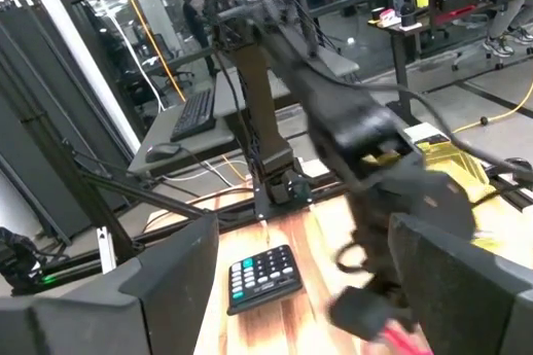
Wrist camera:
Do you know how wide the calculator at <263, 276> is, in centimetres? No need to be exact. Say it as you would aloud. Eleven centimetres
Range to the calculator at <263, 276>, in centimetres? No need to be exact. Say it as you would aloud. Fifty-four centimetres
